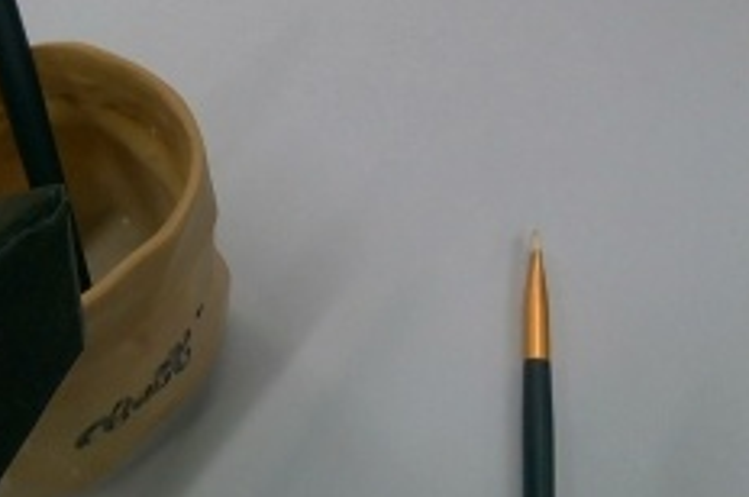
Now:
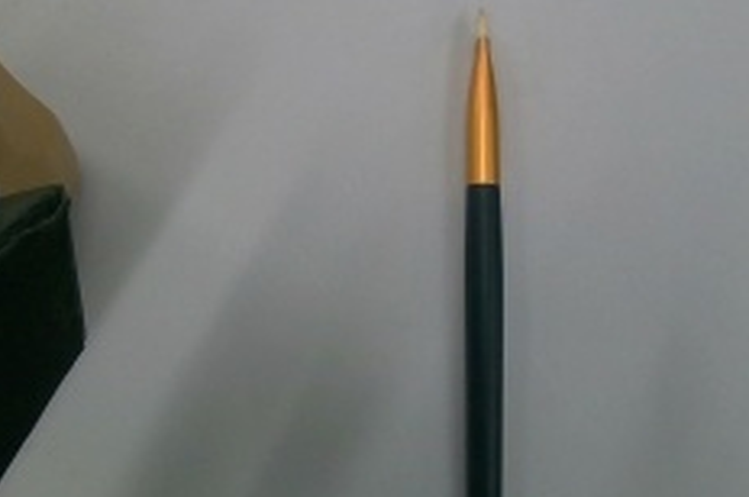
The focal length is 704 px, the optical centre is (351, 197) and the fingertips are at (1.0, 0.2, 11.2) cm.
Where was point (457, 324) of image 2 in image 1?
[515, 472]
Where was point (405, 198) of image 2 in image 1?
[474, 367]
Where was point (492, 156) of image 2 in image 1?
[544, 338]
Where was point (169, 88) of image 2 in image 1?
[298, 266]
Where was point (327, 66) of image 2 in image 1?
[417, 262]
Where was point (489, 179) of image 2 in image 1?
[541, 354]
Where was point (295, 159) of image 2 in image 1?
[389, 329]
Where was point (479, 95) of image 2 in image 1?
[533, 292]
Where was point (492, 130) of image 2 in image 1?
[544, 319]
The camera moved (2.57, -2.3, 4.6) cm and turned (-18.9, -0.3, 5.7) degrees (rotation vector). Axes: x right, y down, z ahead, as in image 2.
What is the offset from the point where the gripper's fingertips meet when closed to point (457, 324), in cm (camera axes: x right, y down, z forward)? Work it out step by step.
Same point in image 1: (515, 472)
Lens distortion: small
Corrected for the turn = (515, 472) rotated by (18.9, 0.3, -5.7) degrees = (522, 211)
Parallax in y = 211 − 324 = -113 px
Pixels from centre = 211 − 197 = 14 px
Depth = (focal length × move down − pixels from centre × move ahead) / parallax = (704 × (-2.3) − 14 × 4.6) / (-113) = (-1619.2 − 64.4) / (-113) = -1683.6 / (-113) = 14.9 cm
Right of the camera = (x − centre x) × depth / focal length = (457 − 351) × 14.9 / 704 = 2.2 cm
Down from the camera = (y − centre y) × depth / focal length = (324 − 197) × 14.9 / 704 = 2.7 cm
Offset = (right, down, depth) − fingertips = (2.2, 2.7, 14.9) − (1.0, 0.2, 11.2) = (1.2, 2.5, 3.7) cm
Between the fingers? no
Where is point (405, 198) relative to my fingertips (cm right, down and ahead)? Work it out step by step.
Same point in image 1: (474, 367)
Lens distortion: small
Corrected for the turn = (474, 367) rotated by (18.9, 0.3, -5.7) degrees = (480, 119)
Parallax in y = 119 − 198 = -79 px
Pixels from centre = 119 − 197 = -78 px
Depth = (focal length × move down − pixels from centre × move ahead) / parallax = (704 × (-2.3) − (-78) × 4.6) / (-79) = (-1619.2 − (-358.8)) / (-79) = -1260.4 / (-79) = 16.0 cm
Right of the camera = (x − centre x) × depth / focal length = (405 − 351) × 16.0 / 704 = 1.2 cm
Down from the camera = (y − centre y) × depth / focal length = (198 − 197) × 16.0 / 704 = 0.0 cm
Offset = (right, down, depth) − fingertips = (1.2, 0.0, 16.0) − (1.0, 0.2, 11.2) = (0.2, -0.2, 4.8) cm
Between the fingers? no
